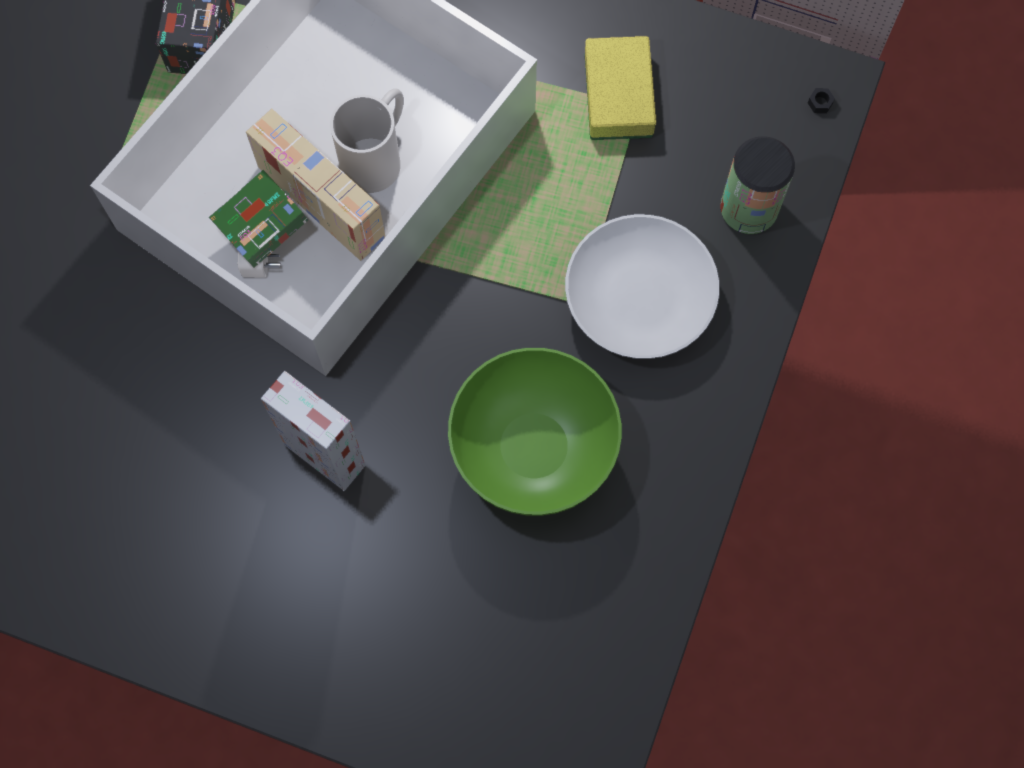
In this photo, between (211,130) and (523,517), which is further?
(211,130)

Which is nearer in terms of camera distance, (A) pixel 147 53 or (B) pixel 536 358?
(B) pixel 536 358

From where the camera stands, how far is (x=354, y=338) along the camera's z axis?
1.780 m

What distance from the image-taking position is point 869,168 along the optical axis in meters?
2.860

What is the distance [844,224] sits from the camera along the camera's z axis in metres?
2.827

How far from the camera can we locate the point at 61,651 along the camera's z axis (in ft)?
5.516

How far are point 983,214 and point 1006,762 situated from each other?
947 mm

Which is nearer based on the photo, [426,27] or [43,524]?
[43,524]

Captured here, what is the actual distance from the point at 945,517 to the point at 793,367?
0.355 meters

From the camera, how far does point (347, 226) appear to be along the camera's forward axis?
172.9 centimetres

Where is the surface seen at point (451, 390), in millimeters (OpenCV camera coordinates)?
(-67, 7, 1768)

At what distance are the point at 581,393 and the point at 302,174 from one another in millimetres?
385

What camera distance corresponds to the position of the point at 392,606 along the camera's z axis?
1695 millimetres

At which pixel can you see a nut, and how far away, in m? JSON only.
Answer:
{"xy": [823, 94], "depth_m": 1.869}

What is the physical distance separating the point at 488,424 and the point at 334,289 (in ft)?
0.772

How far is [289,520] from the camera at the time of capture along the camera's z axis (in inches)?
67.86

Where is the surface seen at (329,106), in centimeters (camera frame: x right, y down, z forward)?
(-21.3, -32.3, 186.7)

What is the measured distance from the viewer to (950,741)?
2.556 meters

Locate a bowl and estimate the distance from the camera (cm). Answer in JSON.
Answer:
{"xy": [534, 431], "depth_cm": 174.9}
